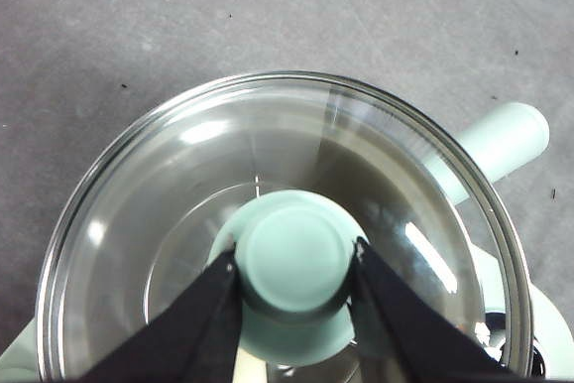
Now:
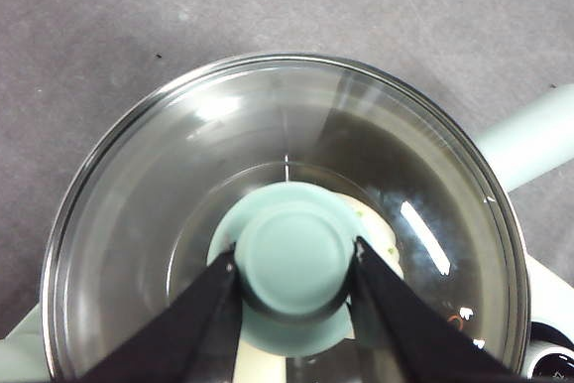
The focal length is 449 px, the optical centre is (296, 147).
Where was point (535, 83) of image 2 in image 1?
[479, 96]
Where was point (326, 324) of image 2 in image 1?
moved
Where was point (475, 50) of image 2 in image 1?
[423, 68]
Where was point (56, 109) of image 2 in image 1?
[21, 143]
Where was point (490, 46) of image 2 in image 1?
[436, 64]
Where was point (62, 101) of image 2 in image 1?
[28, 135]
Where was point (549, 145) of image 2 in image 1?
[493, 150]
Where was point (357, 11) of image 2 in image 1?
[313, 36]
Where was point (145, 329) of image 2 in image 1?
on the gripper
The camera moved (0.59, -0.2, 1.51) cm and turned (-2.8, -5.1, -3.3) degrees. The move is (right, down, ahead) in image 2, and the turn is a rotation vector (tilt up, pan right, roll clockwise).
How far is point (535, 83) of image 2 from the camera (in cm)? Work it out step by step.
Same point in image 1: (479, 96)
Lens distortion: small
Without the rotation = (479, 96) rotated by (2.8, 5.1, 3.3) degrees = (532, 83)
Disparity in x = 532 - 535 = -3 px, too small to triangulate
Depth ~ 33.8 cm
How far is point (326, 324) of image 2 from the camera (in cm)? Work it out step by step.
Same point in image 1: it moved, so can't triangulate
Depth ~ 11.2 cm
